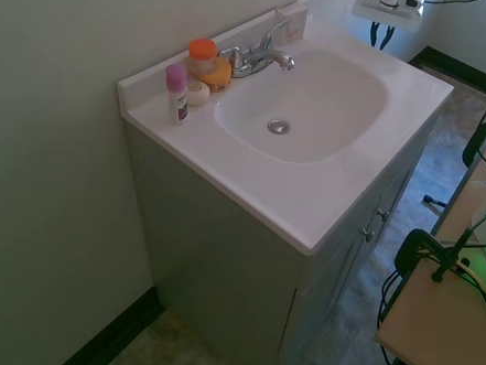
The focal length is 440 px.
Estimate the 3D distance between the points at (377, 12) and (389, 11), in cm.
3.4
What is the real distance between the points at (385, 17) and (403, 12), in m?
0.053
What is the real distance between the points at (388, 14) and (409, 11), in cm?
5.8
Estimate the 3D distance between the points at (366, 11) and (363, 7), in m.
0.016
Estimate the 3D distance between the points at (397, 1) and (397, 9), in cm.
4.2
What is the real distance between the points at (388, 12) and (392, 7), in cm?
2.7
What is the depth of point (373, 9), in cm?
121.9
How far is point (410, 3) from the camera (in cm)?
115.3
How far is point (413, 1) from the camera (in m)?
1.145
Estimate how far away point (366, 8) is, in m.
1.224
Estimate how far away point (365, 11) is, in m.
1.232
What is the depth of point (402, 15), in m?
1.198
